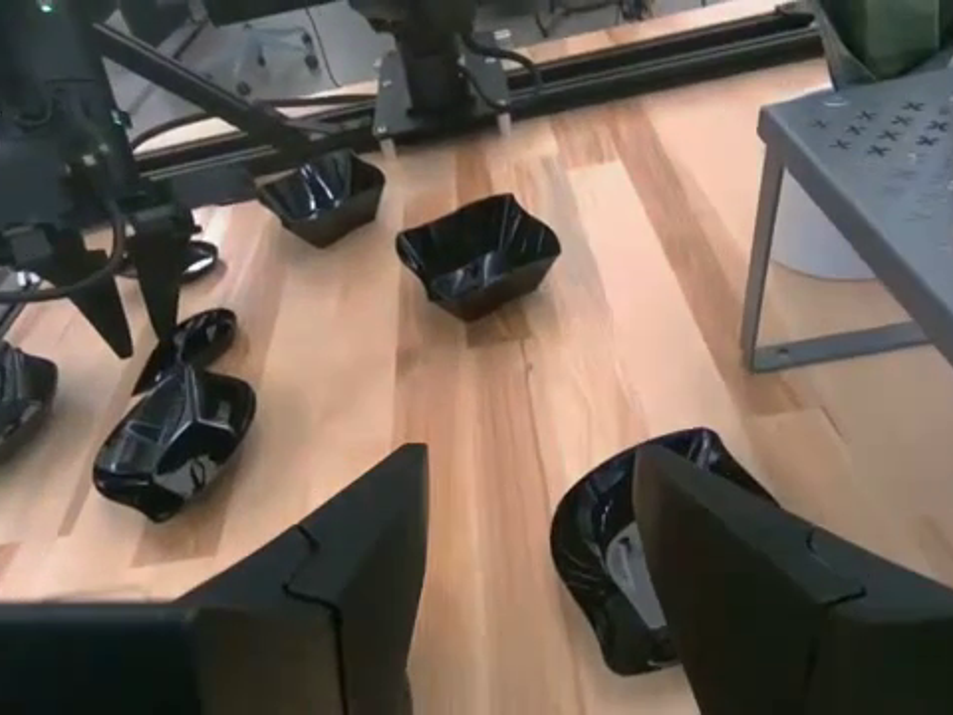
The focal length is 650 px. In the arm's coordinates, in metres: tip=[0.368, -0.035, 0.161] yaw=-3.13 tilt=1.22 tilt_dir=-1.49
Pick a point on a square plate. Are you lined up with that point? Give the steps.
Square plate: at (475, 253)
Spot straight below the gripper: below the image
Error right in the image ≈ -0.037 m
Error up in the image ≈ 0.305 m
Image right, in the arm's axes = (cos(yaw), sin(yaw)) = (cos(-3.13), sin(-3.13)) = (-1.000, -0.012)
Image up, in the arm's axes = (-sin(yaw), cos(yaw)) = (0.012, -1.000)
Move = error right × image right + error up × image up = -0.037 × (-1.000, -0.012) + 0.305 × (0.012, -1.000) = (0.041, -0.305) m
New position = tip + move = (0.368, -0.035) + (0.041, -0.305) = (0.409, -0.340) m
Length of the move = √(0.041² + (-0.305)²) = 0.308 m
Lined up (within 0.02 m)? 0.308 ≥ 0.02, so no
